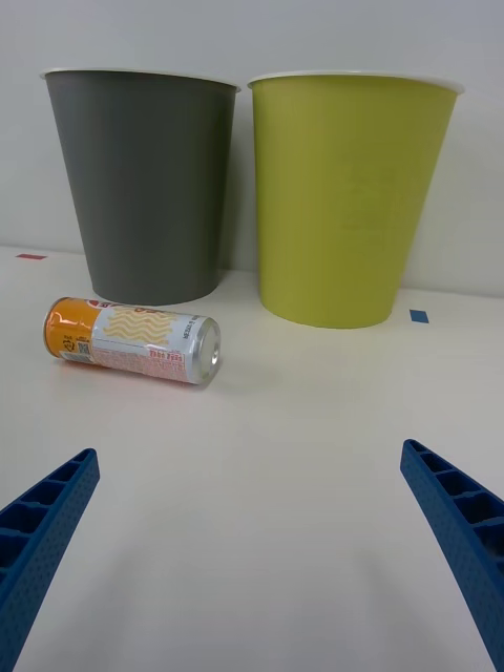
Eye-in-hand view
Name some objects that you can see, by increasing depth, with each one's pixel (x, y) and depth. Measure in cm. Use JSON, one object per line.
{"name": "orange and white can", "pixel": [160, 343], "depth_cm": 30.1}
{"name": "yellow-green bin", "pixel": [345, 162], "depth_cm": 35.7}
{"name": "dark gray bin", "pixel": [146, 154], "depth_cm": 39.2}

